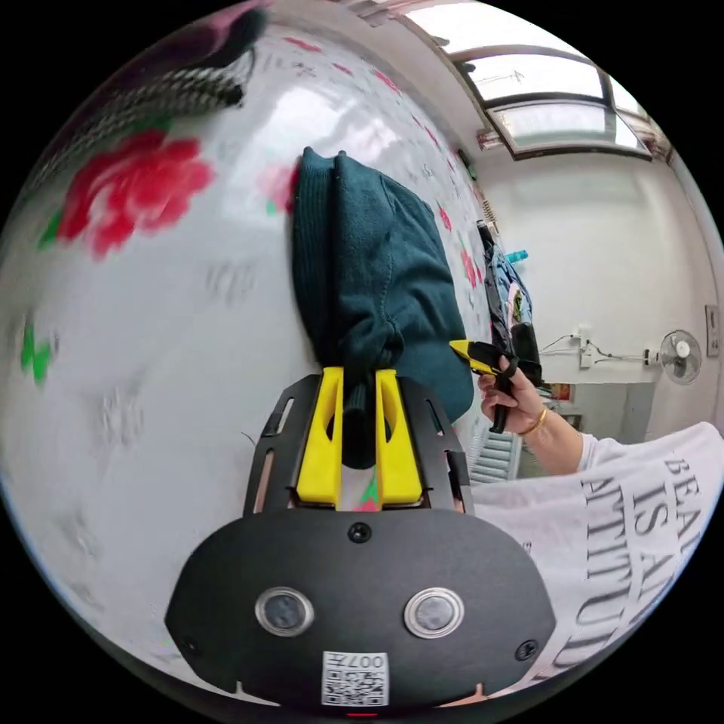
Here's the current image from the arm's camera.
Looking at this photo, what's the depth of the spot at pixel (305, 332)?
Roughly 6 inches from the viewpoint.
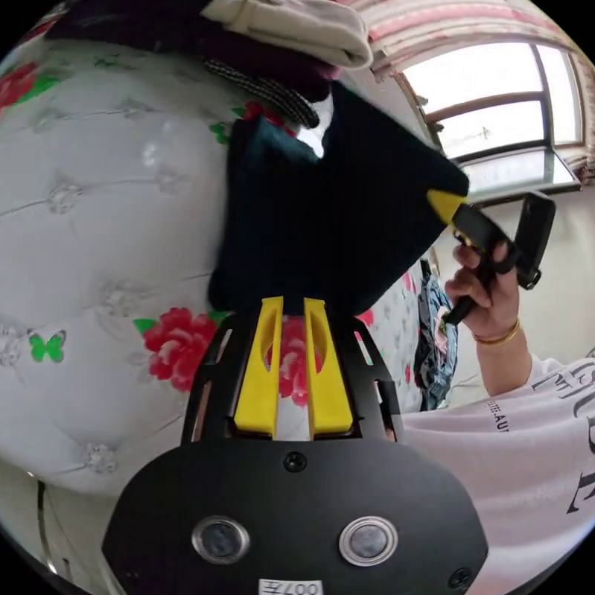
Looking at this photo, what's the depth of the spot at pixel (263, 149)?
Roughly 11 inches from the viewpoint.
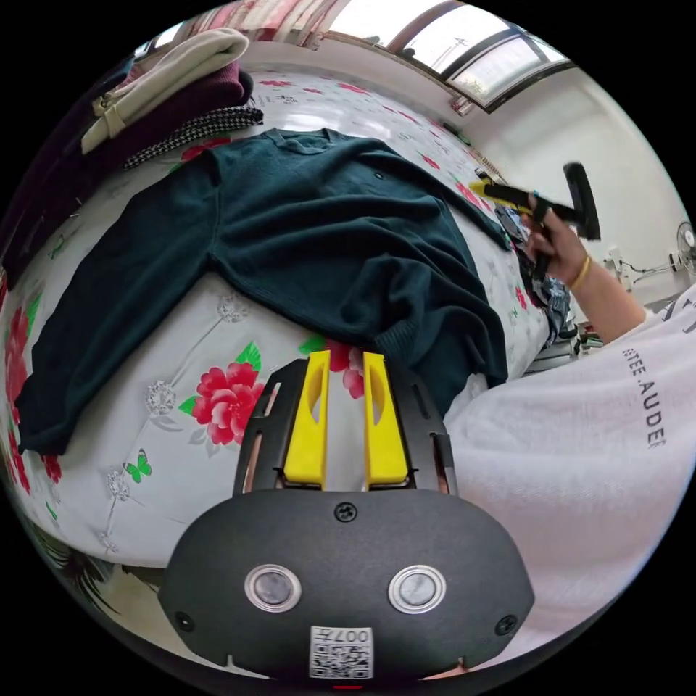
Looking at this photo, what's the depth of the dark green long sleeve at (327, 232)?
Roughly 8 inches from the viewpoint.
